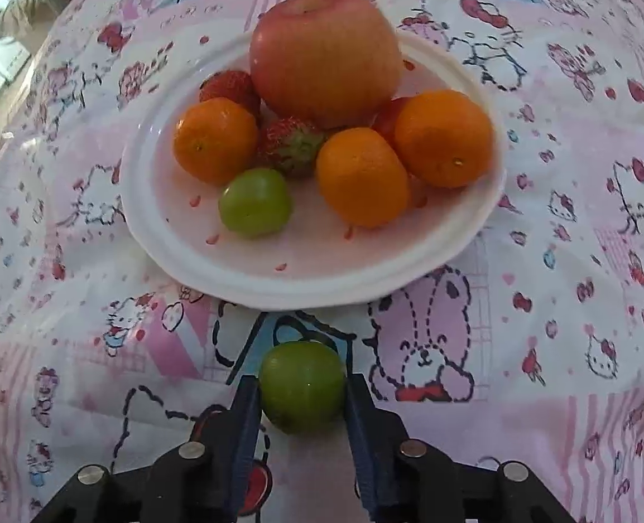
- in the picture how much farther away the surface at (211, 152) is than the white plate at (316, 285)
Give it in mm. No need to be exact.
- 21 mm
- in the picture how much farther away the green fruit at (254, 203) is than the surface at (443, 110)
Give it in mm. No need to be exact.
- 20 mm
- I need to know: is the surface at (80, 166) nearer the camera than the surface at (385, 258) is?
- Nope
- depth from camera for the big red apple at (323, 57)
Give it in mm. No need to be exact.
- 132 mm
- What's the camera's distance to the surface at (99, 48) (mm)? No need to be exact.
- 229 mm
